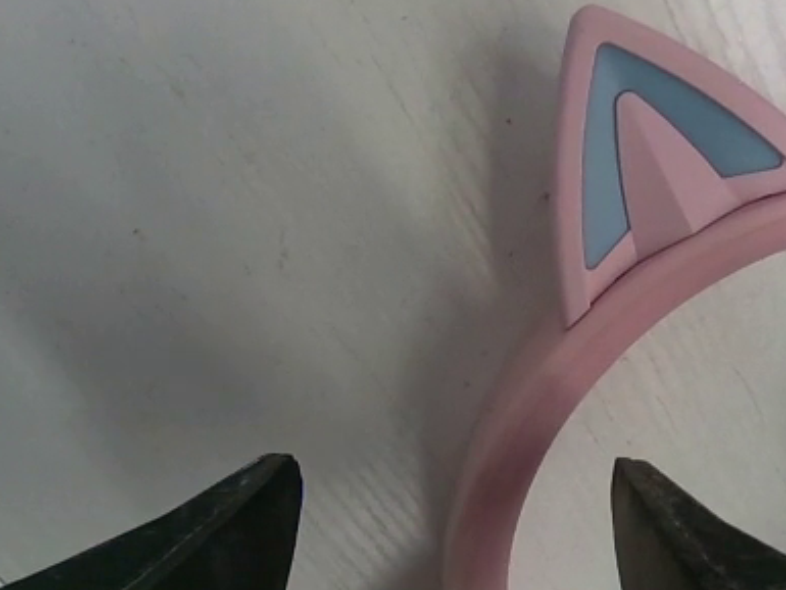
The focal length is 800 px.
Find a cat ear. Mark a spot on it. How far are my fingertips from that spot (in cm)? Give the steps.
Where the fingertips would meet: at (451, 473), depth ≈ 14.9 cm
Cat ear: at (670, 141), depth ≈ 13.4 cm
Forward = object depth − fingertip depth = 13.4 − 14.9 = -1.5 cm
Right of the fingertips ≈ 3.7 cm
Down from the fingertips ≈ -5.7 cm
Distance = √(forward² + right² + down²) = √((-1.5)² + 3.7² + (-5.7)²) = 7.0 cm
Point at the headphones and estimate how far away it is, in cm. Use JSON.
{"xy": [689, 182], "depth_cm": 13.5}
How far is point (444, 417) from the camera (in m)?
0.172
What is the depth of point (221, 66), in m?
0.143
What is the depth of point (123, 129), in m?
0.144
